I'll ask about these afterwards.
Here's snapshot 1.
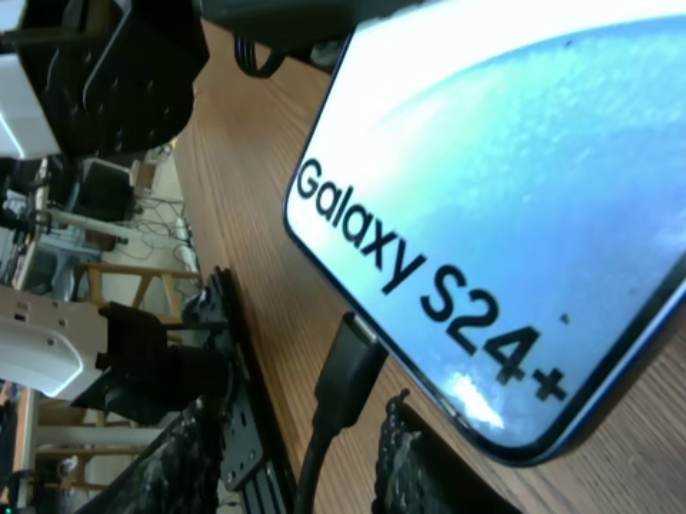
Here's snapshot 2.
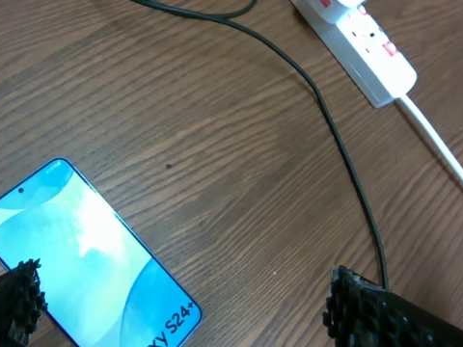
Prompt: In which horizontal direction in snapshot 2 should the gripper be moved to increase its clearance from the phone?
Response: right

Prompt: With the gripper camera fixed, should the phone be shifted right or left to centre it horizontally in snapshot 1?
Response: left

